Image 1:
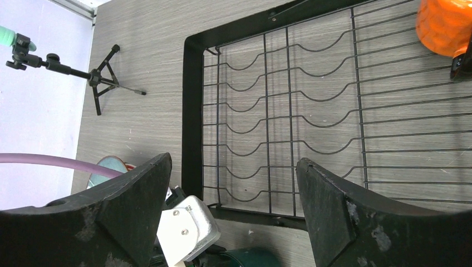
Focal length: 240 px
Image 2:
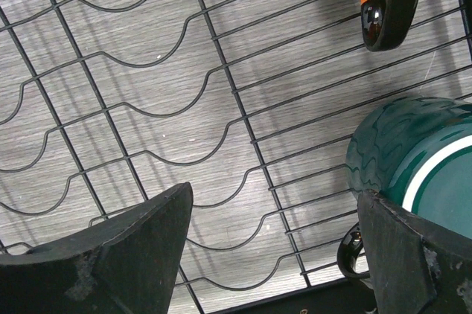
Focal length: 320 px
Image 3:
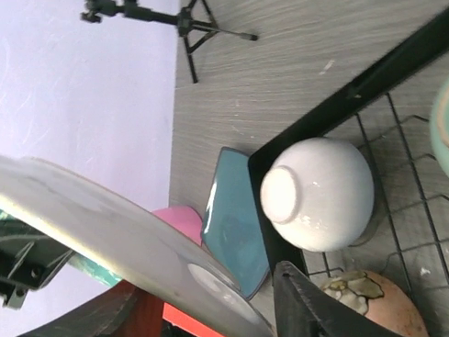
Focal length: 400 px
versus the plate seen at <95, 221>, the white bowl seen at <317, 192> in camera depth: farther
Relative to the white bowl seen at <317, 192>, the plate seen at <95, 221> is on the left in the image.
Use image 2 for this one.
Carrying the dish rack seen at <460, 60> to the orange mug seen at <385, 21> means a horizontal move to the left in the frame.
